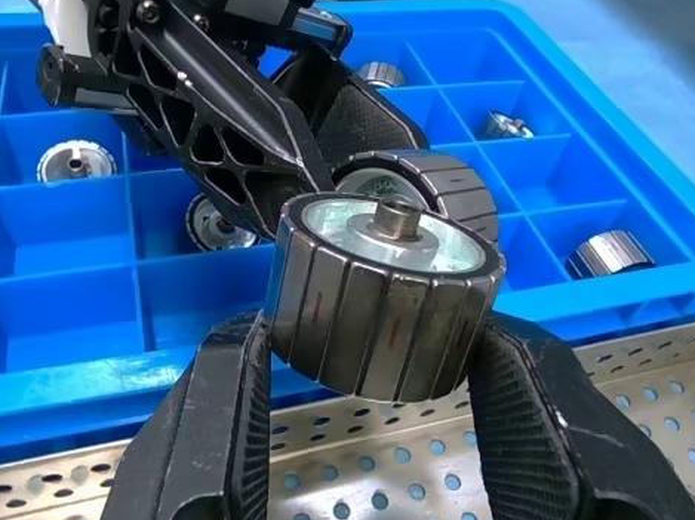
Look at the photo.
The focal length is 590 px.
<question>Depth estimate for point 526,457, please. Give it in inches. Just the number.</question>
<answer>3</answer>
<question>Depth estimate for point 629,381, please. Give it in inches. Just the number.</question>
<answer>10</answer>
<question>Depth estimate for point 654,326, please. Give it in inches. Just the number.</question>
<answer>9</answer>
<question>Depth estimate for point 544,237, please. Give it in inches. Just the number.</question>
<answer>11</answer>
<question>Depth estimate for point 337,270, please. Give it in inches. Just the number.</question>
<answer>3</answer>
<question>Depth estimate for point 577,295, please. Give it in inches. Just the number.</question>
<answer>8</answer>
